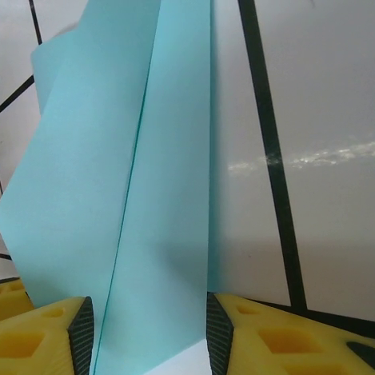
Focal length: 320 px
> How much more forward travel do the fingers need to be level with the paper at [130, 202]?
Roughly 1.2 inches
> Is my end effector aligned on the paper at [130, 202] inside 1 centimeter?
No
